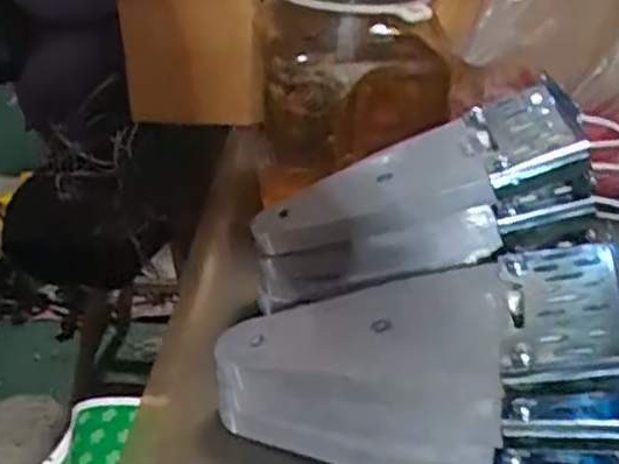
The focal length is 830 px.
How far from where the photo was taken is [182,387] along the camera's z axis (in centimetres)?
37.4

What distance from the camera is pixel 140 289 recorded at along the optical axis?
1.649 metres

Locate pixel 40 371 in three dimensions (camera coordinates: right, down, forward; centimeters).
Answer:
(-52.6, 27.2, 161.8)

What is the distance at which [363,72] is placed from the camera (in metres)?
0.462

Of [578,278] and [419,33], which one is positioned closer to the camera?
[578,278]

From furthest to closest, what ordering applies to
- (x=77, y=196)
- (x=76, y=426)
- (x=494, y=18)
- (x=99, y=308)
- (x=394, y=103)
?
(x=99, y=308)
(x=77, y=196)
(x=394, y=103)
(x=494, y=18)
(x=76, y=426)

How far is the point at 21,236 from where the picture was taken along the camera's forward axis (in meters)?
0.962

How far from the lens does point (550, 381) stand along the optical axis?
0.280 meters

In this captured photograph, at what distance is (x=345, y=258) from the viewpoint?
1.292 feet

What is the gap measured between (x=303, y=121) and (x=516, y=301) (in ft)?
0.699

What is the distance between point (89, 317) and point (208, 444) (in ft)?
4.298

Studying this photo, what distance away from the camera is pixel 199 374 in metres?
0.378

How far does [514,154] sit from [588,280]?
7.8 cm

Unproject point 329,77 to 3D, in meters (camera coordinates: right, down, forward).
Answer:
(0.011, -0.085, 0.455)

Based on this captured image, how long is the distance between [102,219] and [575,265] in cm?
61.9

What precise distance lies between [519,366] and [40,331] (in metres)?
1.508

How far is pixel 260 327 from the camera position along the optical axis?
13.43 inches

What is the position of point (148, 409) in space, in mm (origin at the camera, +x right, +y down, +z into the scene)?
(-71, 79, 366)

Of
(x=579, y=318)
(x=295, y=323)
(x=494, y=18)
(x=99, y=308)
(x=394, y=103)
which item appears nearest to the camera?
(x=579, y=318)

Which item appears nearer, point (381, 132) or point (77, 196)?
point (381, 132)

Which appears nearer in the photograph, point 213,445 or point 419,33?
point 213,445

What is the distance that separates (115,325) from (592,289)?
1.449 m

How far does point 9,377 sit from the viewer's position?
5.193 feet
